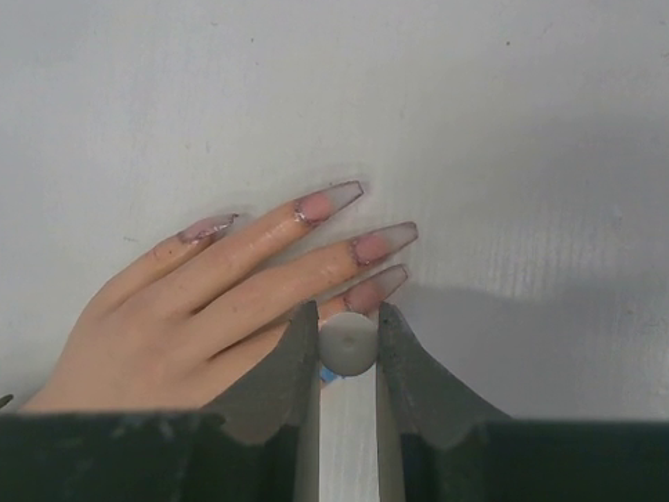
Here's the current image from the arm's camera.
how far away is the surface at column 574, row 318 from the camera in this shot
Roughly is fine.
approximately 16 cm
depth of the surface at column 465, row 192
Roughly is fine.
approximately 18 cm
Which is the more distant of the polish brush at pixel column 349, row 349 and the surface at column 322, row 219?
the surface at column 322, row 219
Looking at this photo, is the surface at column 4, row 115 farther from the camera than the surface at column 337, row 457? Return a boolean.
true
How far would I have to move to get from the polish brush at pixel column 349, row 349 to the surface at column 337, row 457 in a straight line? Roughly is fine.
approximately 9 cm
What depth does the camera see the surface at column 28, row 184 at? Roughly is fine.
approximately 30 cm
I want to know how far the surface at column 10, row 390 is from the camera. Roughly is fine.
approximately 30 cm
